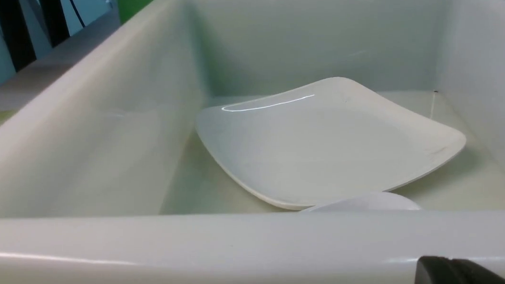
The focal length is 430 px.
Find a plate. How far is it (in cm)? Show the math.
Position in the image: (318, 143)
Endpoints: (219, 165), (428, 118)
Apparent size = √((428 - 219)² + (165 - 118)²) = 214 px
True size ≈ 24.2 cm
Depth = focal length · true size / apparent size = 430 · 24.2 / 214 = 48.6 cm
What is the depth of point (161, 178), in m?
0.413
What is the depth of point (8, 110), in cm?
59.5
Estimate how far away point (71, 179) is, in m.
0.263
